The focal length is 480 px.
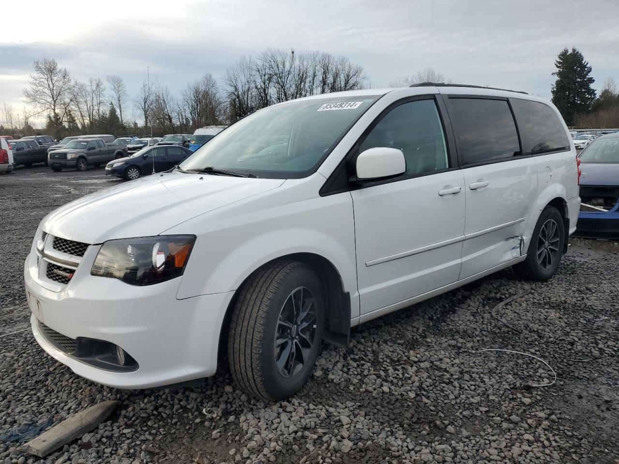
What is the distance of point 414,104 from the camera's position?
3426 mm

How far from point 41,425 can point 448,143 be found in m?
3.12

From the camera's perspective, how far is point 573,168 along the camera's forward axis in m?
4.88

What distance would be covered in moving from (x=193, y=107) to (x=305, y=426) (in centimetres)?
6975

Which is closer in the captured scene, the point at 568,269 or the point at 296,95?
the point at 568,269

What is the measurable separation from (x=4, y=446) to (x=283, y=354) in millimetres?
1440

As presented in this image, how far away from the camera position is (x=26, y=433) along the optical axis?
247 cm

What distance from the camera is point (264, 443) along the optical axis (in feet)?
7.77

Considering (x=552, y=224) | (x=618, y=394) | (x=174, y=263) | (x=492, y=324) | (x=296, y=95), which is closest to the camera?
(x=174, y=263)

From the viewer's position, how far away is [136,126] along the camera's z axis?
7219cm

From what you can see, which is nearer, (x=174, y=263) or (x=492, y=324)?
(x=174, y=263)

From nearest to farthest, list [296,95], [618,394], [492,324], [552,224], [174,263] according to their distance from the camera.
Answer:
[174,263] → [618,394] → [492,324] → [552,224] → [296,95]

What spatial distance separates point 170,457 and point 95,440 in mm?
420

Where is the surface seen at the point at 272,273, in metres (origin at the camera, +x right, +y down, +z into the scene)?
(-0.20, 0.22, 2.54)

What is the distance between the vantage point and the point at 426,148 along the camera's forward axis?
3.43 meters

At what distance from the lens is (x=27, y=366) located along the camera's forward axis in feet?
10.3

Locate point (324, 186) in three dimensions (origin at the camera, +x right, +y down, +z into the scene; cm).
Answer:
(9, -26, 278)

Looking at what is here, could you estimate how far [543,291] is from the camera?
4.52m

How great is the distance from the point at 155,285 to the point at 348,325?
1.20 metres

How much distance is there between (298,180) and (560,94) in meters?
78.4

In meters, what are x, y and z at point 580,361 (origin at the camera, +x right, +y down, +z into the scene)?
(1.79, 0.86, 3.18)

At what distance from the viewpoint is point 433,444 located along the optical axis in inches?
92.6

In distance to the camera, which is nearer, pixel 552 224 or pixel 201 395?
pixel 201 395
